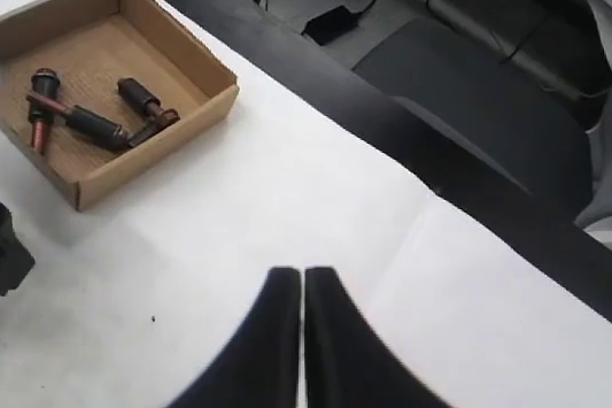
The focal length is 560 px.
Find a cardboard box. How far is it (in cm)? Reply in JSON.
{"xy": [101, 32], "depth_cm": 49.3}
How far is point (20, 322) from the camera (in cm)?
35.4
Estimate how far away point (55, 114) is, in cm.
43.1
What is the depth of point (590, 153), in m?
1.073
